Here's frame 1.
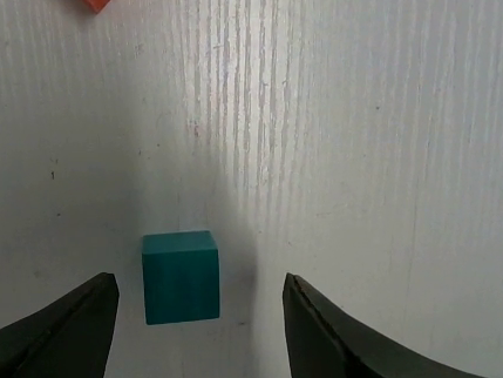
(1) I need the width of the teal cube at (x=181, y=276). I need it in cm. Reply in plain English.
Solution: A gripper closing on the teal cube at (x=181, y=276) needs an opening of about 2.5 cm.
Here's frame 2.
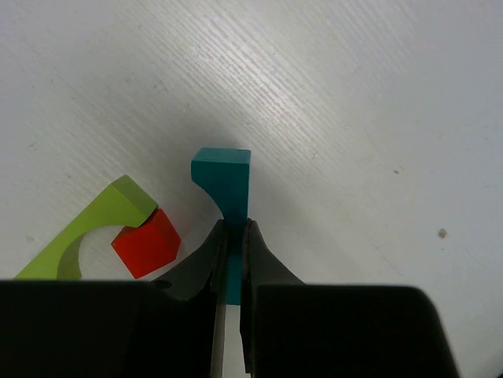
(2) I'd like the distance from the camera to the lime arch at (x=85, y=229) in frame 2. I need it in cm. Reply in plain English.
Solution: The distance between the camera and the lime arch at (x=85, y=229) in frame 2 comes out to 15.6 cm.
